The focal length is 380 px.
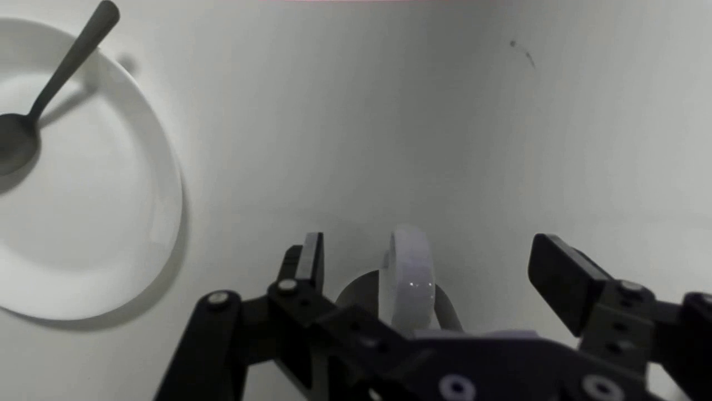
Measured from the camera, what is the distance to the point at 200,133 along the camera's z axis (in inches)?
9.41

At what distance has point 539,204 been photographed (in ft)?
0.78

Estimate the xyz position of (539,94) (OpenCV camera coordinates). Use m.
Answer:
(0.111, -0.062, 0.223)

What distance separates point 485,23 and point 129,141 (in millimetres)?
227

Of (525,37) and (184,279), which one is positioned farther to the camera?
(184,279)

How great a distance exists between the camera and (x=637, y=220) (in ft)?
0.77

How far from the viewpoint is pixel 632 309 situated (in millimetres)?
104

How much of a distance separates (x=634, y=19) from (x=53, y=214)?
0.38m

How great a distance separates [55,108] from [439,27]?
0.24m

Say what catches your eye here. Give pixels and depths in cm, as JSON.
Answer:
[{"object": "spoon", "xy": [58, 82], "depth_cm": 22.1}, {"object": "plate", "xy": [100, 211], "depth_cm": 25.2}]

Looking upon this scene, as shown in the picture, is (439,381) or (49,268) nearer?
(439,381)

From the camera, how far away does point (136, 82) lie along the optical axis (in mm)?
235

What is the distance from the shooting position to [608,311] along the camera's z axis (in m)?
0.10

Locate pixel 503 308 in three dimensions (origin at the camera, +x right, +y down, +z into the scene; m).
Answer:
(0.102, 0.072, 0.253)

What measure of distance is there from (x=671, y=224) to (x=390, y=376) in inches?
9.80

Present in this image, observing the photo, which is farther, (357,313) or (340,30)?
(340,30)

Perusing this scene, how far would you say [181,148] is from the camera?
0.24 metres

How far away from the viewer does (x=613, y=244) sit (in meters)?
0.24
